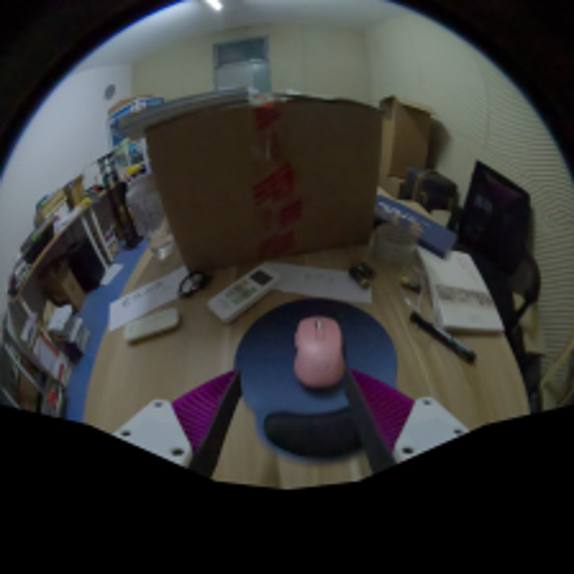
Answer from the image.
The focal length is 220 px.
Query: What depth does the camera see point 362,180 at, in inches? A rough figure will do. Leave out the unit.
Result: 15
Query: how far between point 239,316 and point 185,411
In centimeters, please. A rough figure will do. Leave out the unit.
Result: 27
